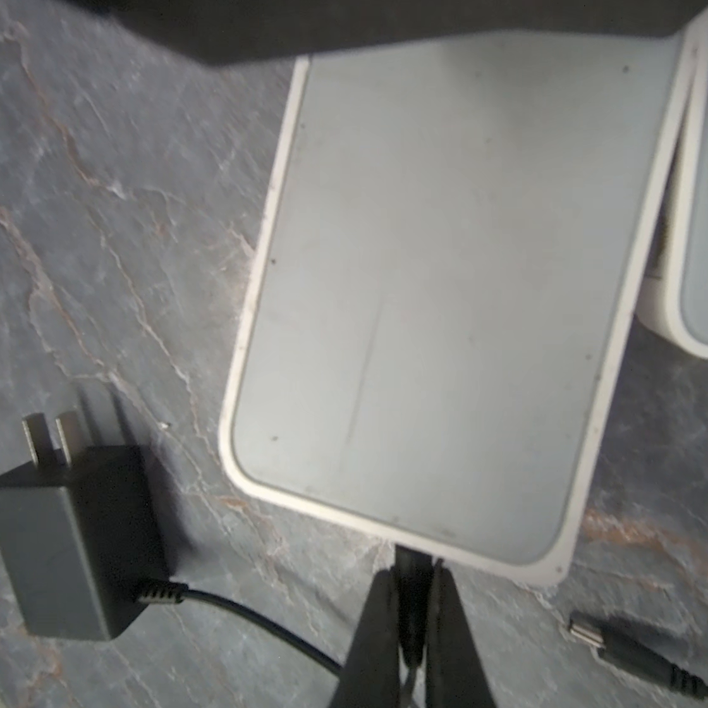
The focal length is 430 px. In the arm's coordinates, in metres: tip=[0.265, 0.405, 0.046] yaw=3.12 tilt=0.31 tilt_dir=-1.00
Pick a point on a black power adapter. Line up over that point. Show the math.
Black power adapter: pixel (70, 543)
Going straight down, the gripper lands at: (422, 505)
Error right in the picture ≈ -0.101 m
Error up in the picture ≈ -0.009 m
Picture right, in the arm's axes = (cos(yaw), sin(yaw)) = (cos(3.12), sin(3.12)) = (-1.000, 0.022)
Picture up, in the arm's axes = (-sin(yaw), cos(yaw)) = (-0.022, -1.000)
Move = error right × picture right + error up × picture up = -0.101 × (-1.000, 0.022) + (-0.009) × (-0.022, -1.000) = (0.101, 0.007) m
New position = tip + move = (0.265, 0.405) + (0.101, 0.007) = (0.366, 0.412) m
Distance to move = √(0.101² + 0.007²) = 0.101 m
Already lined up (within 0.02 m)? 0.101 ≥ 0.02, so no
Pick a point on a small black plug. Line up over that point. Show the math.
Small black plug: pixel (411, 562)
Going straight down, the gripper lands at: (422, 505)
Error right in the picture ≈ 0.003 m
Error up in the picture ≈ 0.012 m, ignoring height (the point only appears below the landing spot because of the viewpoint)
Picture right, in the arm's axes = (cos(yaw), sin(yaw)) = (cos(3.12), sin(3.12)) = (-1.000, 0.022)
Picture up, in the arm's axes = (-sin(yaw), cos(yaw)) = (-0.022, -1.000)
Move = error right × picture right + error up × picture up = 0.003 × (-1.000, 0.022) + 0.012 × (-0.022, -1.000) = (-0.003, -0.012) m
New position = tip + move = (0.265, 0.405) + (-0.003, -0.012) = (0.262, 0.393) m
Distance to move = √((-0.003)² + (-0.012)²) = 0.012 m
Already lined up (within 0.02 m)? 0.012 < 0.02, so yes
